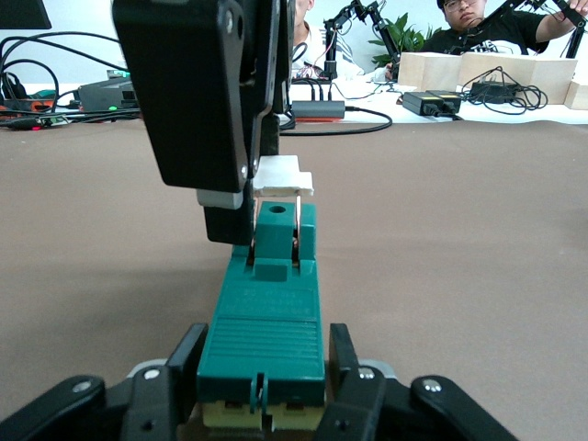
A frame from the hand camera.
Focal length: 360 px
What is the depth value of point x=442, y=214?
0.289 m.
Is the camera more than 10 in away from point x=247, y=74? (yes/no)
No.
